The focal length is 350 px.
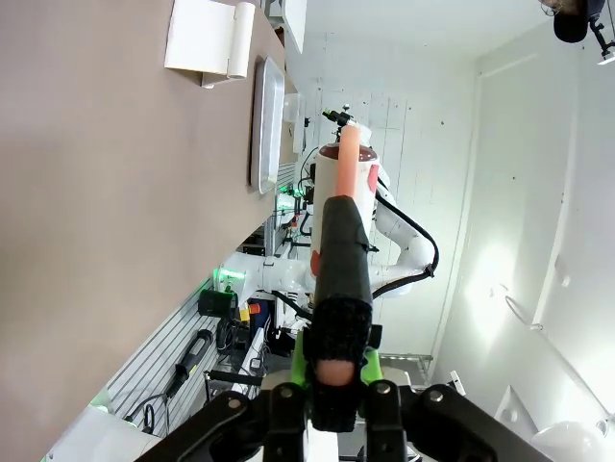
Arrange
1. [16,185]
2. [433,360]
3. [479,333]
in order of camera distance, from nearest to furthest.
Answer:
[16,185] → [479,333] → [433,360]

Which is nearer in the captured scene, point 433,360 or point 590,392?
point 590,392

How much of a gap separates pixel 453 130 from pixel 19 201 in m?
3.96

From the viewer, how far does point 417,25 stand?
285.4 centimetres

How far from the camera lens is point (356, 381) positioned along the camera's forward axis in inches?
4.28

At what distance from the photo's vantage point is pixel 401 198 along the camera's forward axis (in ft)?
12.47

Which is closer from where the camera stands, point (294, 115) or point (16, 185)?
point (16, 185)

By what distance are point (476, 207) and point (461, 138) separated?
787 mm

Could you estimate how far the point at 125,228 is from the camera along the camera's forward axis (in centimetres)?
34.2

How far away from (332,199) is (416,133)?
12.461 feet

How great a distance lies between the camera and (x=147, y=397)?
641 mm

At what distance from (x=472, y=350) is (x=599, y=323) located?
1.82 meters

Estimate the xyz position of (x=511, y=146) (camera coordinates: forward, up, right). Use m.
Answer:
(2.666, 0.794, 1.819)

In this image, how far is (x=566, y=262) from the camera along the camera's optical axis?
1.85m

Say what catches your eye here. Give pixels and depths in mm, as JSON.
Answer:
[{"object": "table", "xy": [97, 192], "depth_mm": 285}]

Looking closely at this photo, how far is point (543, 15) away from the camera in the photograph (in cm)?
190.0

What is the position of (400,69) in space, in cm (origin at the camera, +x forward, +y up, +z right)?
(344.4, 182.5, 102.3)

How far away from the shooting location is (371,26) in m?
3.10
